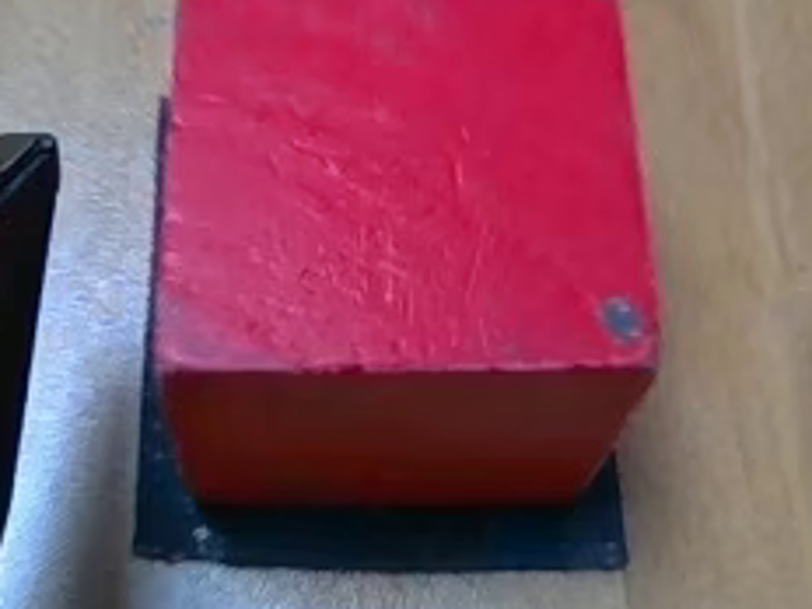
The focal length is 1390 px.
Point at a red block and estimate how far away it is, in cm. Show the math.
Location: (404, 208)
Endpoints: (158, 233), (648, 227)
Size in pixels = sqrt((648 - 158)**2 + (233 - 227)**2) = 490 px
Actual size ~ 3.9 cm
Depth = focal length * actual size / size in pixels = 1390 * 3.9 / 490 = 11.1 cm
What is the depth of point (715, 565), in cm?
13.6
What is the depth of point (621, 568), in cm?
13.5
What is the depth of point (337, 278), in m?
0.109
